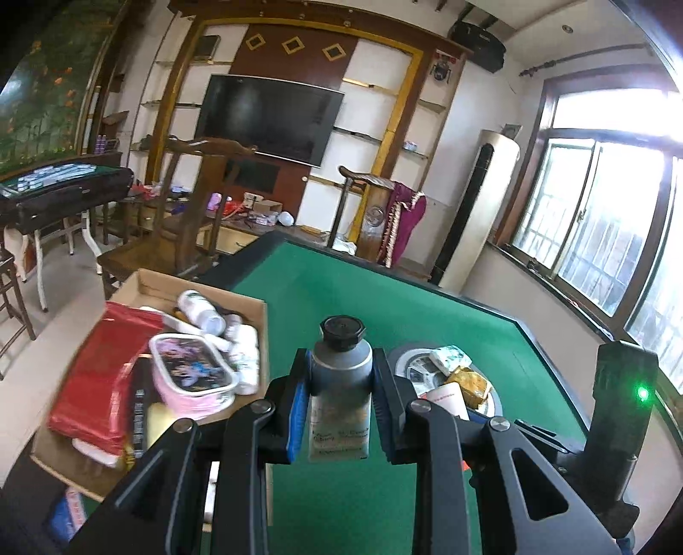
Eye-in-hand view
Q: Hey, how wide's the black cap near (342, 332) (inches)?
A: 0.7
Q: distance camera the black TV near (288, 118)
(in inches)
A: 70.8
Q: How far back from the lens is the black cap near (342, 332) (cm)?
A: 10.1
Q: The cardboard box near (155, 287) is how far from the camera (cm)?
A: 31.1
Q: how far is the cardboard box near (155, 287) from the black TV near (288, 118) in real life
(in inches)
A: 80.3
